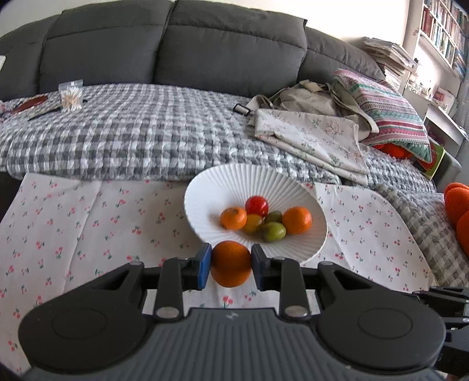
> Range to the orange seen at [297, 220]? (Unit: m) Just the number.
0.288
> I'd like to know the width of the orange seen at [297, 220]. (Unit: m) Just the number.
0.040
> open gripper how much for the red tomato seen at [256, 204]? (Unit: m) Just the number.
0.035
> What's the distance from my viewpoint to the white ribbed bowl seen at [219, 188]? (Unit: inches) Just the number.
13.7
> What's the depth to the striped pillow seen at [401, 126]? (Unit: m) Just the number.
0.519
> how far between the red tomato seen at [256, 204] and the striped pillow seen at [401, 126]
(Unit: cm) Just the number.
60.0
